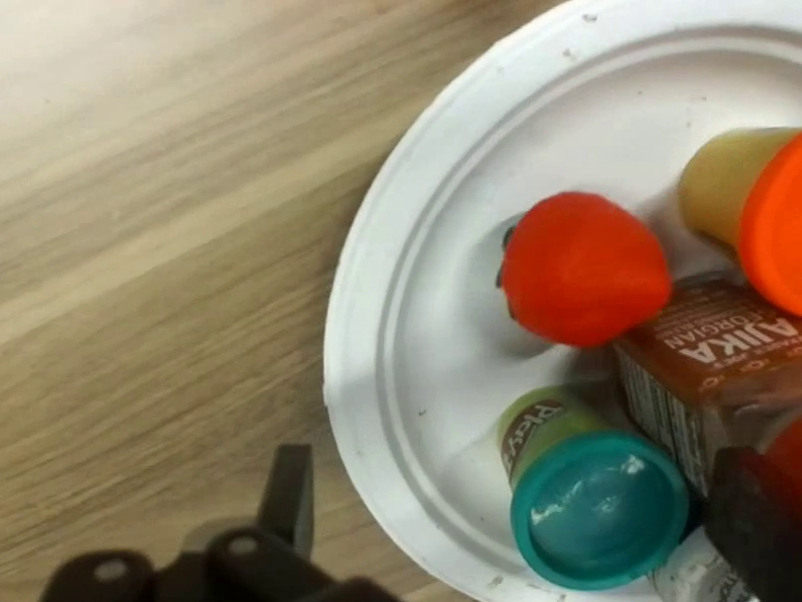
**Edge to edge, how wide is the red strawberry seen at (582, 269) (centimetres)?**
4.0 centimetres.

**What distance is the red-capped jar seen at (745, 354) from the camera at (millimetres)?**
187 millimetres.

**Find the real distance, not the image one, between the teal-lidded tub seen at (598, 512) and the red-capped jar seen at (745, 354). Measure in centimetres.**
5.8 centimetres.

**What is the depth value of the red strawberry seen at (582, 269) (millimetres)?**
182 millimetres.

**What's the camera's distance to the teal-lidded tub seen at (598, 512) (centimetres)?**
20.9 centimetres.

